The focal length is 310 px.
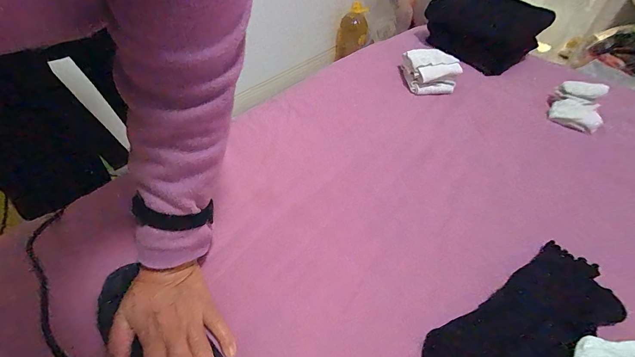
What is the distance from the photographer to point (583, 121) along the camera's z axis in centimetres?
60.9

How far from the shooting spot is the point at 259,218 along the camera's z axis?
1.397 feet

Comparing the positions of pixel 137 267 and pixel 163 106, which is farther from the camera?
pixel 137 267

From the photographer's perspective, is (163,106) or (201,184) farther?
(201,184)

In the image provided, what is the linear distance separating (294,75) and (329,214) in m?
1.575

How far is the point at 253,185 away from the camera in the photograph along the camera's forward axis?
1.500 feet

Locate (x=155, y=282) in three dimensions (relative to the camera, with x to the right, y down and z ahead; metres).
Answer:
(-0.182, 0.118, 0.352)

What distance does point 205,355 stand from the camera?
0.321 m

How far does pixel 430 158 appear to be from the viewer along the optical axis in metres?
0.565

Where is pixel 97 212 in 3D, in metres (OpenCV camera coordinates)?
(-0.283, 0.043, 0.401)

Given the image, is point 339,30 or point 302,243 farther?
point 339,30

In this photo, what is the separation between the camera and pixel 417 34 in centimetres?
89.6

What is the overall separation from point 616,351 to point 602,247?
0.434 m

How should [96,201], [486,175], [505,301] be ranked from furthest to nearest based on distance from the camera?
[486,175] → [96,201] → [505,301]

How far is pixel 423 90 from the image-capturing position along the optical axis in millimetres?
683

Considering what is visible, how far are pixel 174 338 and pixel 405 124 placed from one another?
1.778ft

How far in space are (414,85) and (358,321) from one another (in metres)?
0.527

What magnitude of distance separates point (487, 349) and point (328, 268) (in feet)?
0.608

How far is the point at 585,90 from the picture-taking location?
25.38 inches

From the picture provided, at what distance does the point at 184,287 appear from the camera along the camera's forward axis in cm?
36.0

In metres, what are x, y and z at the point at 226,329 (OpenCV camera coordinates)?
(-0.099, 0.165, 0.341)

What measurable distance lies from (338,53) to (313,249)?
5.548 feet

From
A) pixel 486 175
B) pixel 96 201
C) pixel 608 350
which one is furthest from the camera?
pixel 486 175
